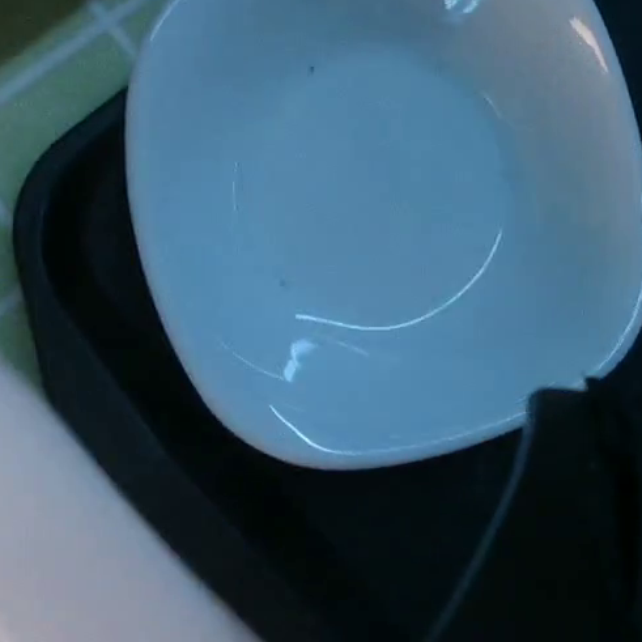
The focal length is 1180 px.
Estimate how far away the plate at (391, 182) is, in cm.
29.5
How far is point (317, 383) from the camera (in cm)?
28.1
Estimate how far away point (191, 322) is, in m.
0.265
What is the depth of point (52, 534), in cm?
14.4
